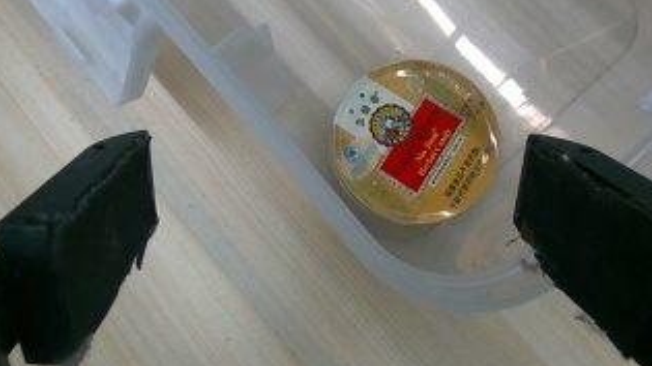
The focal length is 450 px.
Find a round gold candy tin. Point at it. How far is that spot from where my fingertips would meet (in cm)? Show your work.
Where the fingertips would meet: at (330, 154), depth ≈ 11.2 cm
Round gold candy tin: at (417, 137), depth ≈ 18.6 cm
Ahead = object depth − fingertip depth = 18.6 − 11.2 = 7.4 cm
Right of the fingertips ≈ 4.1 cm
Down from the fingertips ≈ -0.3 cm
Total distance = √(ahead² + right² + down²) = √(7.4² + 4.1² + (-0.3)²) = 8.5 cm
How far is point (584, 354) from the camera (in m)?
0.194
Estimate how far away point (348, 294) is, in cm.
20.4
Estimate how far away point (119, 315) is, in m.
0.208
